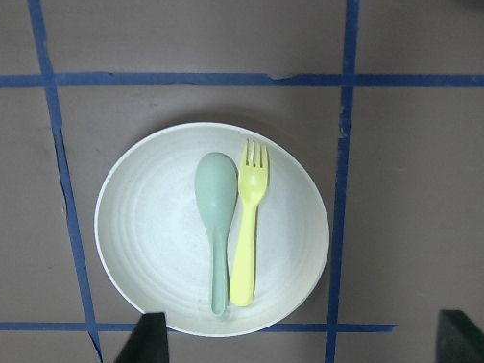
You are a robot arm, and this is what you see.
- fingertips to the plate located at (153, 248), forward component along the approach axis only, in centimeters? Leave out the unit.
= 24
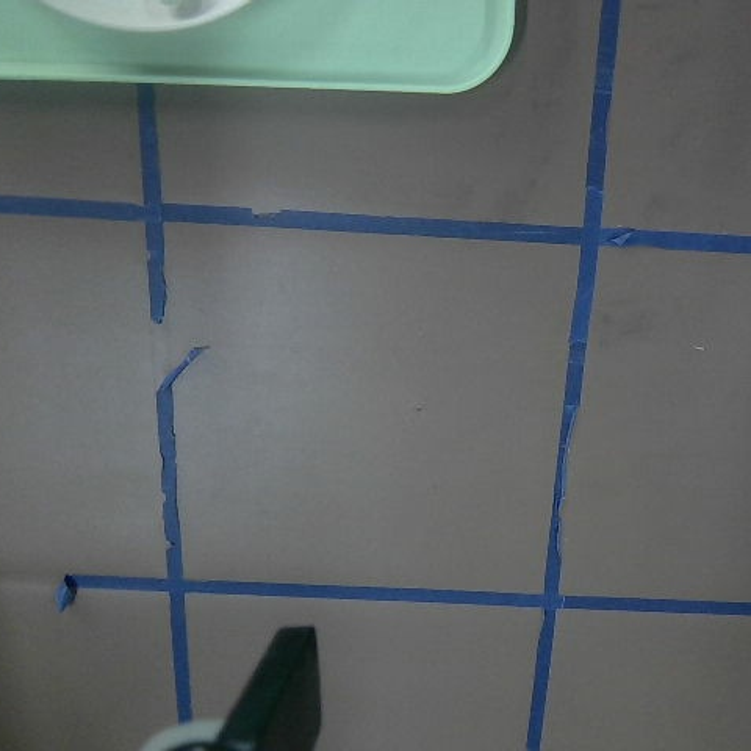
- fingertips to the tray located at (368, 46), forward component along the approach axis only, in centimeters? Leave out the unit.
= 24
